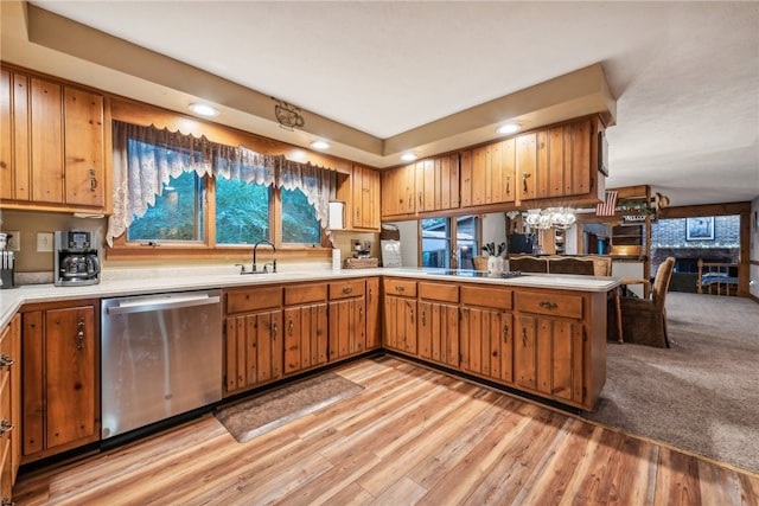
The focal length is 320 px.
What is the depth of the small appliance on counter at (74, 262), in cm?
206.4
